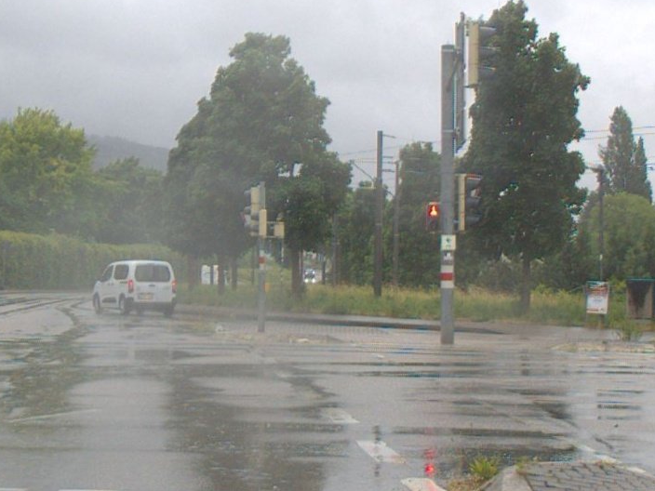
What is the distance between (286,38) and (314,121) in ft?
11.5

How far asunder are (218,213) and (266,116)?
3871mm

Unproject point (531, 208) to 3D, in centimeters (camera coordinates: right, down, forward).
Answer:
(616, -107, 4668)

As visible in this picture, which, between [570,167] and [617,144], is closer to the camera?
[617,144]

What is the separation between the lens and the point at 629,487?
10481 millimetres

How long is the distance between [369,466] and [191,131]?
53.9 m

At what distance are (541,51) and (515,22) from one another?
1295 mm

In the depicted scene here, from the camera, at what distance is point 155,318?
49.8 meters

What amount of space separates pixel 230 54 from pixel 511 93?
43.1 feet

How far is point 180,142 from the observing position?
64169mm

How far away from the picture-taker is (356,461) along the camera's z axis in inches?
462

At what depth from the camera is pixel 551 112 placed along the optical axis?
45841 mm

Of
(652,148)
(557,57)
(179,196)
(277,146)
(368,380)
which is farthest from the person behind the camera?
(179,196)

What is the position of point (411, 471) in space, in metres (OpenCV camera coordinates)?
(0.62, 1.61, 11.31)

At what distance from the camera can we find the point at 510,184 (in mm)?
47615

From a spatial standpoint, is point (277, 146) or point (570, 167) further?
point (277, 146)

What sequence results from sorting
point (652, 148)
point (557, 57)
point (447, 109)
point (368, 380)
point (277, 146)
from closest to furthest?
point (652, 148)
point (368, 380)
point (447, 109)
point (557, 57)
point (277, 146)

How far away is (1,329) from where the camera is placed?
112 ft

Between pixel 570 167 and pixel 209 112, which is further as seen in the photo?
pixel 209 112

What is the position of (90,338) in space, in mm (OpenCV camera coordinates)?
(-4869, 1829, 30631)

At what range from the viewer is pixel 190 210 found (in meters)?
63.7

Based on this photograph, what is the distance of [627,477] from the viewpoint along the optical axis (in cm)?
1066

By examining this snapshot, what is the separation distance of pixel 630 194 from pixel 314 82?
4741 cm
